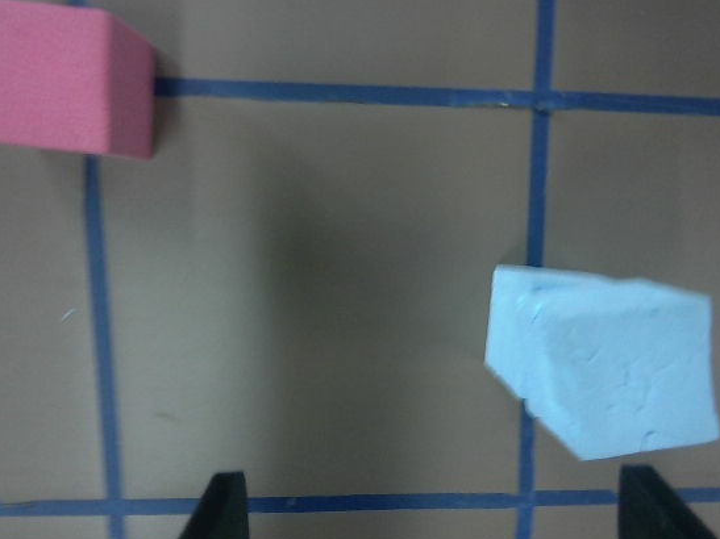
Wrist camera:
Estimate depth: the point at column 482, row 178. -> around 13.4 in
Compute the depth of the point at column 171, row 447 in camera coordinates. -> around 14.0 in
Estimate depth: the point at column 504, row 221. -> around 13.5 in
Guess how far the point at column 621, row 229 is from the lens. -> around 13.7 in
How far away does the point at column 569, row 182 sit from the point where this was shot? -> around 13.5 in
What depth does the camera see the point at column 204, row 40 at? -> around 12.8 in
